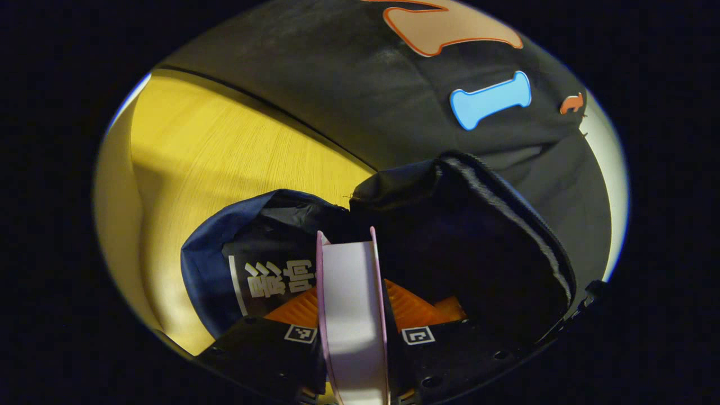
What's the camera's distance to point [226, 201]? Depth: 20.3 cm.
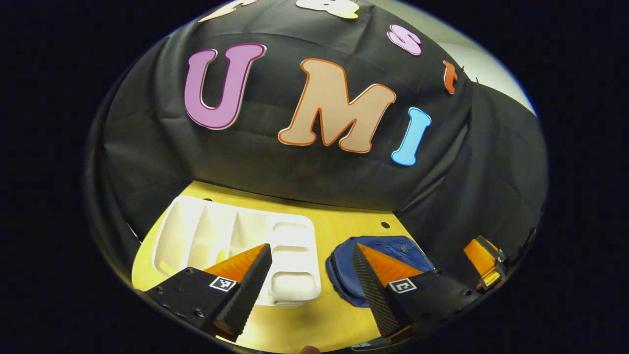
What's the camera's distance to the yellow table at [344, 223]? Depth: 64.0 cm.
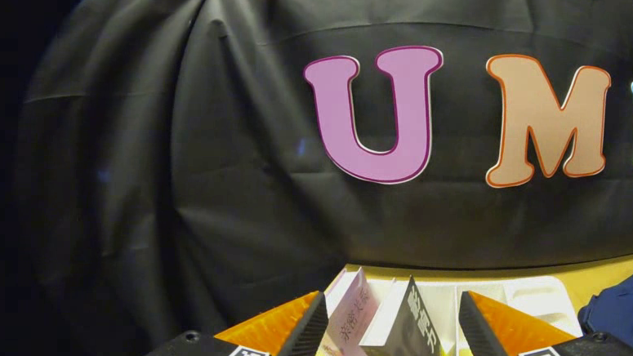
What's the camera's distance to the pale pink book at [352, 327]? Depth: 27.9 cm.
